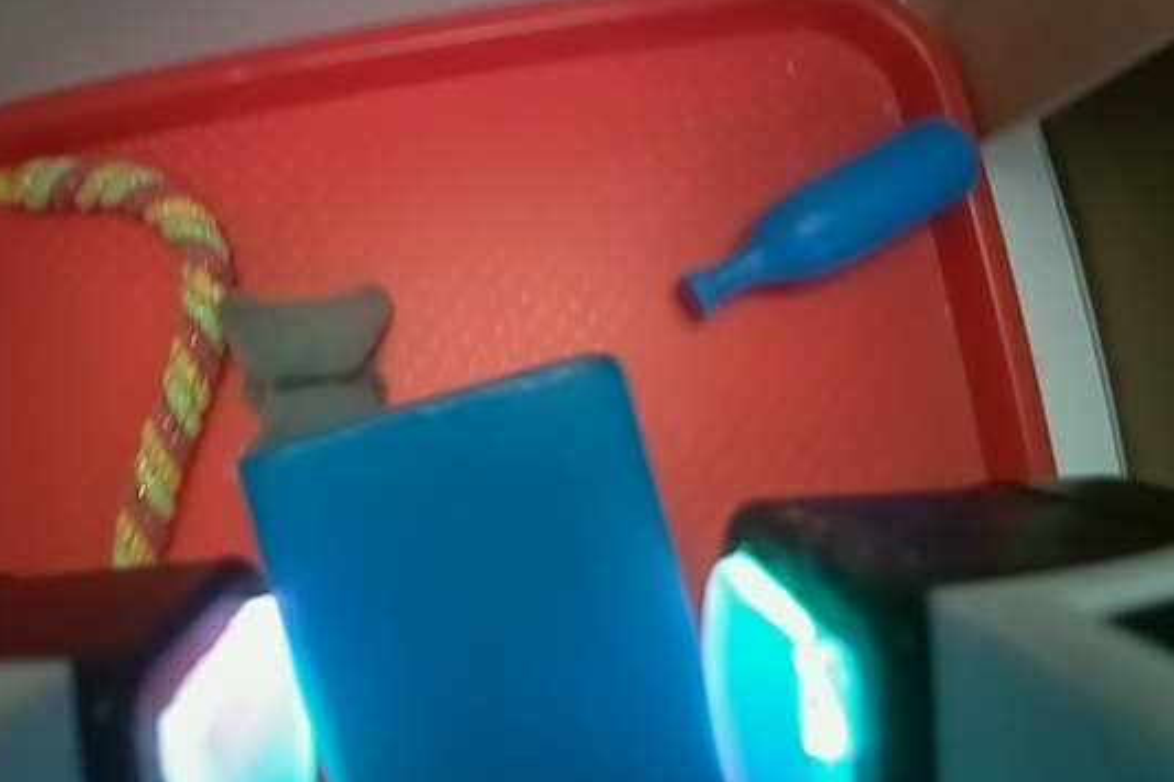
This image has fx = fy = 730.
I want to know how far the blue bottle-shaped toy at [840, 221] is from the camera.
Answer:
25.0 centimeters.
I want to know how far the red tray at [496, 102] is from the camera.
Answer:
28.0 centimeters.
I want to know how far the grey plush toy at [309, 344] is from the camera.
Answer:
24.3 centimeters.
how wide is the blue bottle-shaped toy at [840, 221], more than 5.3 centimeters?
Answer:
No.
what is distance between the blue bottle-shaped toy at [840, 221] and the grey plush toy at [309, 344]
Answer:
18.7 centimeters.
